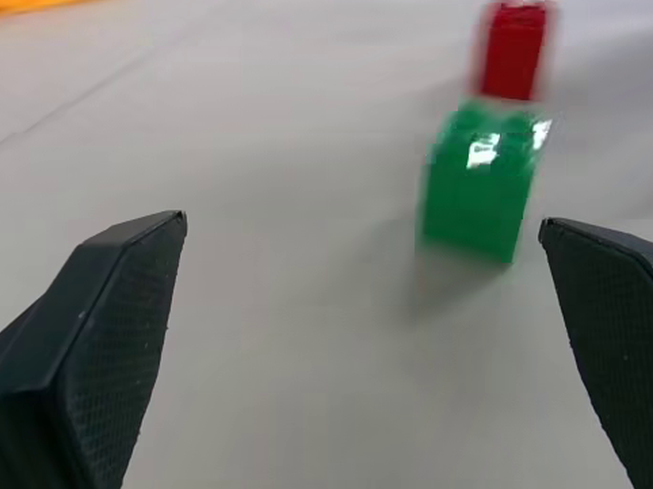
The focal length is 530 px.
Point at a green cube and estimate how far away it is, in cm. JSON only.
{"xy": [480, 171], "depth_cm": 16.4}
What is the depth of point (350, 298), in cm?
16.8
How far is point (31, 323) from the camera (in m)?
0.062
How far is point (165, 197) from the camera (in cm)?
21.9
